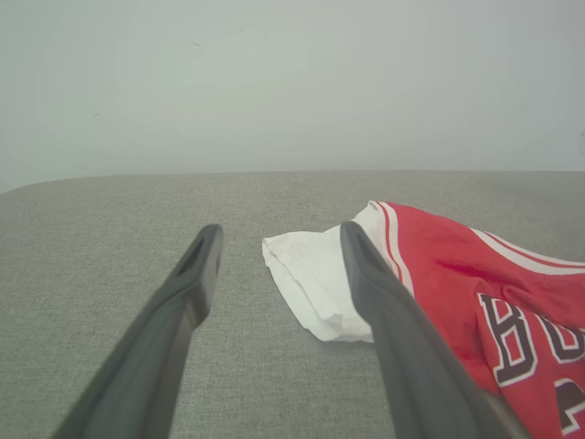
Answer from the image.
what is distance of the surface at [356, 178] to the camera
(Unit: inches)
17.1 in
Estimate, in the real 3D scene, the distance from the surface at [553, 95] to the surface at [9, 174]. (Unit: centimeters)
115.5 cm
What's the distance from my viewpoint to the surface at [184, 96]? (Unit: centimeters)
54.1 cm
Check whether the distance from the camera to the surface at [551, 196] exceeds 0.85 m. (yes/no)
No
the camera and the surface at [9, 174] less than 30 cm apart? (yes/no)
No
